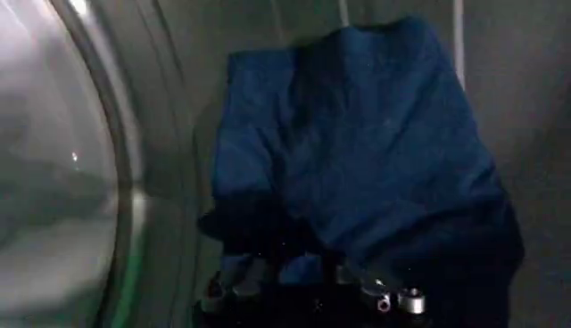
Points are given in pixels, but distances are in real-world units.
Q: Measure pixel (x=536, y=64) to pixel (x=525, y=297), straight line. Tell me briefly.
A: approx 165 millimetres
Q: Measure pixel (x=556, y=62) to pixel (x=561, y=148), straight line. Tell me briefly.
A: approx 60 millimetres
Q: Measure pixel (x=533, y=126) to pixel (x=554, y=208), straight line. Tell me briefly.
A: approx 59 millimetres
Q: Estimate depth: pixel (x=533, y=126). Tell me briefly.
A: Depth: 209 millimetres.
